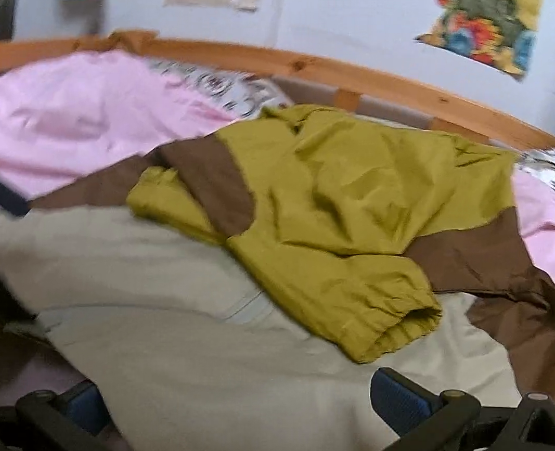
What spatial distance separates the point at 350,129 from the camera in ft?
1.739

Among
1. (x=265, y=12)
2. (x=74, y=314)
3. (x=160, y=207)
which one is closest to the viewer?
(x=74, y=314)

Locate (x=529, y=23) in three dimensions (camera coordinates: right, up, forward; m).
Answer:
(0.523, 0.435, 0.580)

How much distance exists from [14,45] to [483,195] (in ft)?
2.733

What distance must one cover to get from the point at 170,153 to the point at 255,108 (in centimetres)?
30.3

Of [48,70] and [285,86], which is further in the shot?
[285,86]

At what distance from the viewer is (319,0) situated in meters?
0.731

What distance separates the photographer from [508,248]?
37.0cm

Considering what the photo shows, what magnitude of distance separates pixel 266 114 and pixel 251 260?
1.241ft

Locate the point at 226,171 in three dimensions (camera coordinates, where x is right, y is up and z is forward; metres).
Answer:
(-0.064, 0.069, 0.479)

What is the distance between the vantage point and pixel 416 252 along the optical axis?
1.264 ft

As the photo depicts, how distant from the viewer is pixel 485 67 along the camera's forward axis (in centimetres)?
65.8

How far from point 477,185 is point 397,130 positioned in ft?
0.452

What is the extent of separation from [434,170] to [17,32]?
1.424 m

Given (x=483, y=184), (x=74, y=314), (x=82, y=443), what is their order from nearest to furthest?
(x=82, y=443) → (x=74, y=314) → (x=483, y=184)

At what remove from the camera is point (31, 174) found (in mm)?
401

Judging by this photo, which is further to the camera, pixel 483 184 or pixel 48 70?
pixel 48 70

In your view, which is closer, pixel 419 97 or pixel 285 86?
pixel 419 97

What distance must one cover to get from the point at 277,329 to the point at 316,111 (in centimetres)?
38.6

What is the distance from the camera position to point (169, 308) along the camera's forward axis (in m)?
0.264

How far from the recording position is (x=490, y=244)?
384mm

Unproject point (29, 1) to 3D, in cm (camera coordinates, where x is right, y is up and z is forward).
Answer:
(-83.5, 83.4, 96.4)

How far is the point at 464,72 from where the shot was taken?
0.680m
